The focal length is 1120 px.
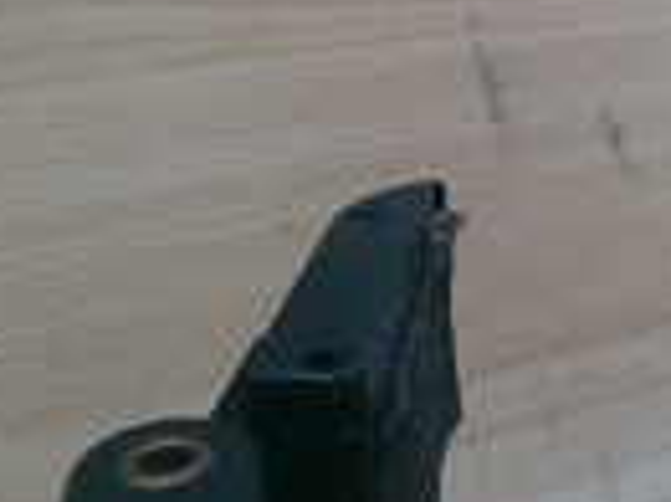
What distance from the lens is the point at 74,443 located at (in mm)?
189

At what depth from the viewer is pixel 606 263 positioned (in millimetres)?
193

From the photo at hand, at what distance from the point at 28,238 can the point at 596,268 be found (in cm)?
10.2

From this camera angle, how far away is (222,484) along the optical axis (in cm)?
7.1

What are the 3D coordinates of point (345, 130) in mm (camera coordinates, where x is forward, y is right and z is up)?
(219, 3, 23)

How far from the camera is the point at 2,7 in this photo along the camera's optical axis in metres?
0.25

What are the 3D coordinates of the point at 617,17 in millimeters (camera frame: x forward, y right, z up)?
(227, 59, 49)

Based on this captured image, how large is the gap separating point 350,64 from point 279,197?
0.04 metres

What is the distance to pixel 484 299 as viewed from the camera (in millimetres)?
193

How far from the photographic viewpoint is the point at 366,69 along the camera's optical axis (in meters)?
0.23

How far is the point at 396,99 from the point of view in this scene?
0.727ft

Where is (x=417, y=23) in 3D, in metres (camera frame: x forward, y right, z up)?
(0.233, 0.018, 0.048)

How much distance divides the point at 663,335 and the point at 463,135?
5.7 cm

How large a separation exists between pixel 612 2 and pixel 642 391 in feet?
0.30

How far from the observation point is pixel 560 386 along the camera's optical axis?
18.1cm

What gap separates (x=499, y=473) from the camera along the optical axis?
175mm
